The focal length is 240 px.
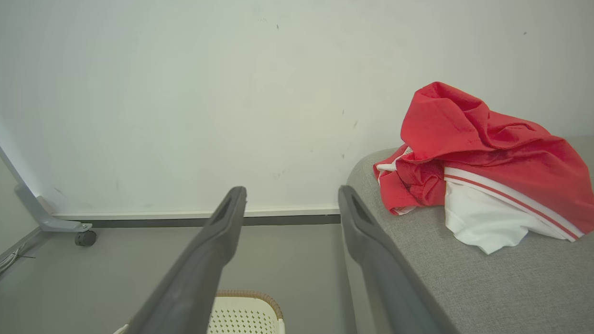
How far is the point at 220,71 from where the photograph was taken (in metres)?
0.605

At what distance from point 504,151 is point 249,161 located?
1.933 feet

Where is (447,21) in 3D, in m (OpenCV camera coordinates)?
(0.331, -0.321, 0.518)

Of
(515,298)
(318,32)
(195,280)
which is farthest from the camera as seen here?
(318,32)

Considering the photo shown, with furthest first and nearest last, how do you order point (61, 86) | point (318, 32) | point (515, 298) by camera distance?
point (61, 86)
point (318, 32)
point (515, 298)

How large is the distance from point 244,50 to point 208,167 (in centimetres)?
34.9

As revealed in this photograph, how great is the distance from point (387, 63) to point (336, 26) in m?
0.145

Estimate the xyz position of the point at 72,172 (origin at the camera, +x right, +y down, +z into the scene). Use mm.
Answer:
(-775, 16, 774)

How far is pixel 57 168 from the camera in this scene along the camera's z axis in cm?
77.3

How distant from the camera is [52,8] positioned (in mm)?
556

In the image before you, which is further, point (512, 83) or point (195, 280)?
point (512, 83)

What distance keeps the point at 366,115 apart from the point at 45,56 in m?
0.885

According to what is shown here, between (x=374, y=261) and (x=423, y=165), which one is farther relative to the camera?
(x=423, y=165)

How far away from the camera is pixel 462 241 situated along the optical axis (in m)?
0.250

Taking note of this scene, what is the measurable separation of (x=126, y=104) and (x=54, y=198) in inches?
21.53

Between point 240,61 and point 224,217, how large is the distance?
1.916 ft

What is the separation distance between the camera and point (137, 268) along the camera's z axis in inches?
27.35

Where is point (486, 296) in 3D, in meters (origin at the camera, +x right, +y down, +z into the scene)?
(0.178, 0.122, 0.198)

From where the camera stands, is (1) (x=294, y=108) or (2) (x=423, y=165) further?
(1) (x=294, y=108)

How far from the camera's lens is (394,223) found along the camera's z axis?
32.2 centimetres

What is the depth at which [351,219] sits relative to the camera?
8.9cm

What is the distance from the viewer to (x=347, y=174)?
70.0 centimetres

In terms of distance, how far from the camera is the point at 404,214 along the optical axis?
320 millimetres
